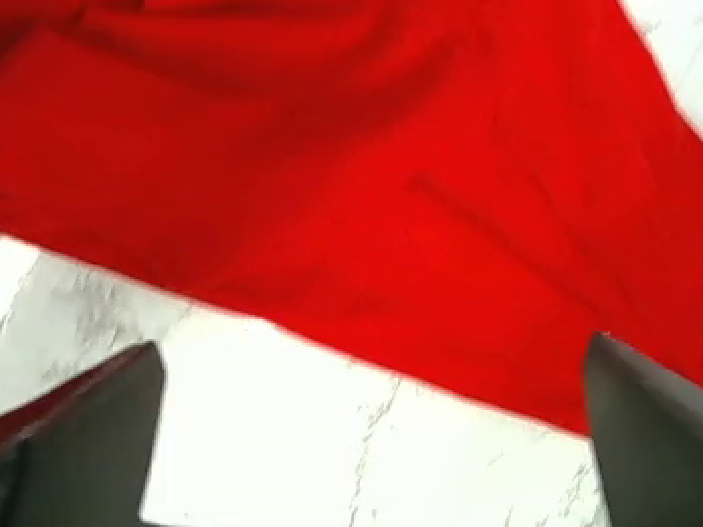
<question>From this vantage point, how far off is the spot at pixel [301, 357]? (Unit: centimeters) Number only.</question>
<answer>35.8</answer>
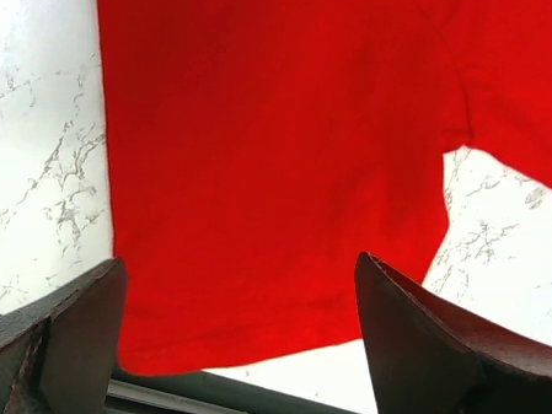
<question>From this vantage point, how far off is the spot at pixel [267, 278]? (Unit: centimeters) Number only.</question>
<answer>24.0</answer>
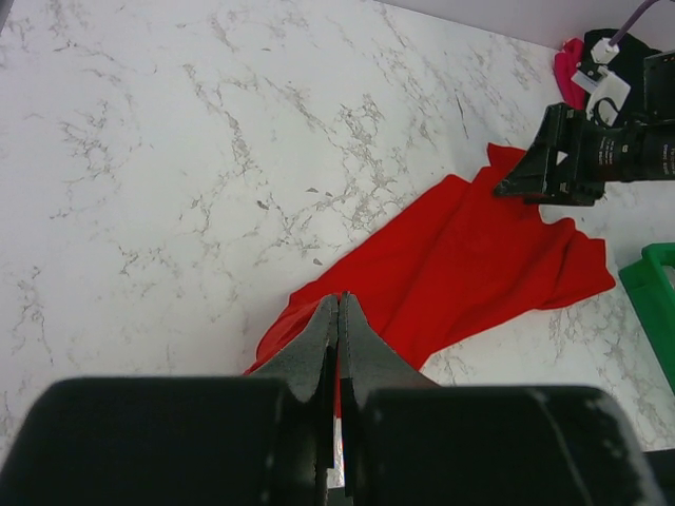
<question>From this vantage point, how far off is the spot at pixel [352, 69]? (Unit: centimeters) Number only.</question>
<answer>59.6</answer>
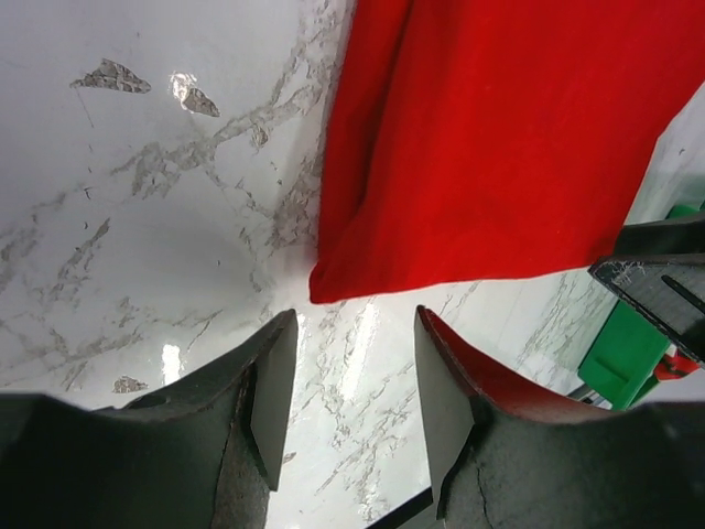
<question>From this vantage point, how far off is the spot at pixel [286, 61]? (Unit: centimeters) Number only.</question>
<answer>11.7</answer>
